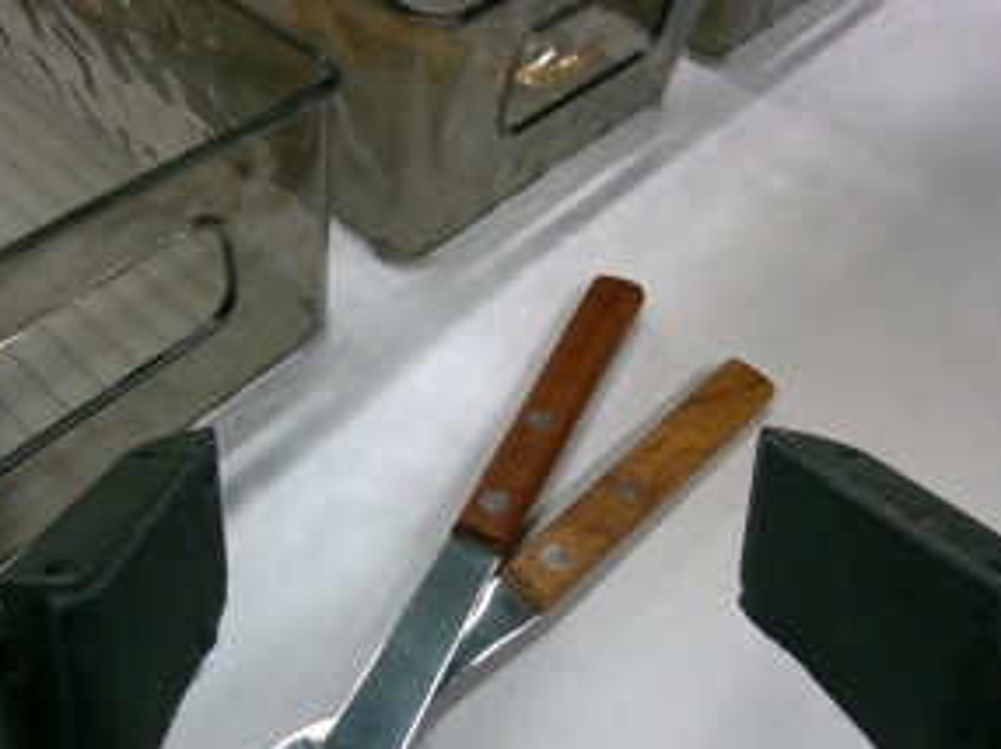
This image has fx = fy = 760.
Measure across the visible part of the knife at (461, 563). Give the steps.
Actual size ≈ 1.3 cm
Endpoints: (439, 550), (491, 580)
Size in the image = √((491 − 439)² + (580 − 550)²) = 60 px
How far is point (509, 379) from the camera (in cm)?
20.9
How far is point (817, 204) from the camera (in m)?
0.268
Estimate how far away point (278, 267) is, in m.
0.174
